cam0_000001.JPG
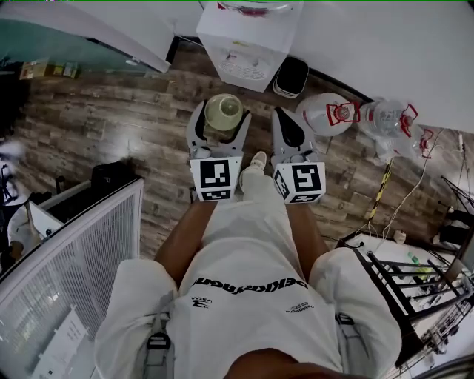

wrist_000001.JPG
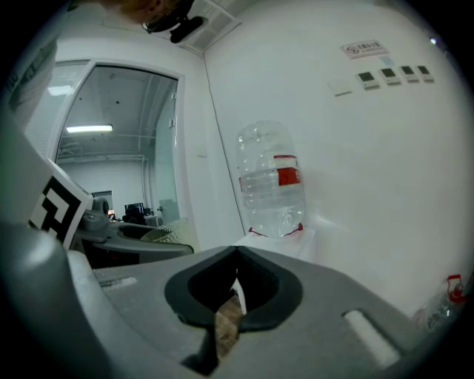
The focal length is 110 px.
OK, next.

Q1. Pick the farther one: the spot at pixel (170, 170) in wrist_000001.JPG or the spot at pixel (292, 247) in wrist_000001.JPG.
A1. the spot at pixel (170, 170) in wrist_000001.JPG

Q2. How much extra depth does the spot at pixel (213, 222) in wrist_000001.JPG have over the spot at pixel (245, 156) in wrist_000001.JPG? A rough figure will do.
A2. about 51cm

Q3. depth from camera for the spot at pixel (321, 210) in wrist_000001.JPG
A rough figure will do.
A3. about 43cm

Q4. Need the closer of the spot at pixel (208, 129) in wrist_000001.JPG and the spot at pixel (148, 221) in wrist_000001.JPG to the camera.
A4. the spot at pixel (208, 129) in wrist_000001.JPG

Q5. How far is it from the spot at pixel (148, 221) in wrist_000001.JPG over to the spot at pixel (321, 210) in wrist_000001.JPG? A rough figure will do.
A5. about 427cm

